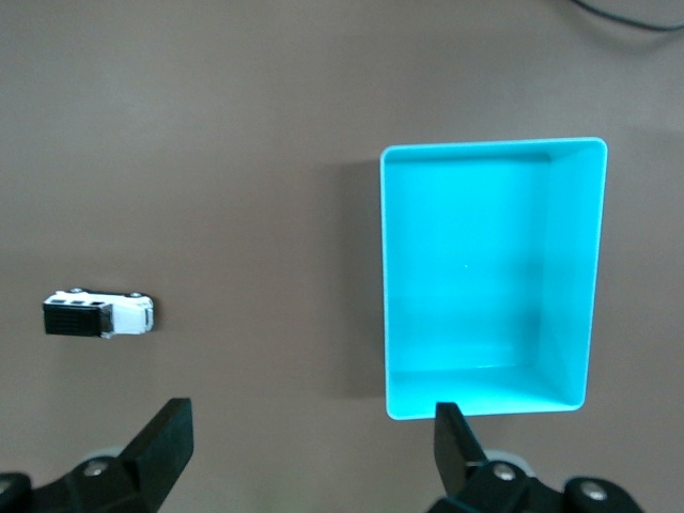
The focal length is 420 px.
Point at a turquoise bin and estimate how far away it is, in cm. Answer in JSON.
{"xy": [493, 223], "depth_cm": 55.4}
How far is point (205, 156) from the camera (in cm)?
53.1
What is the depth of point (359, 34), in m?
0.503
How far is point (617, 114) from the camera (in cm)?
52.6
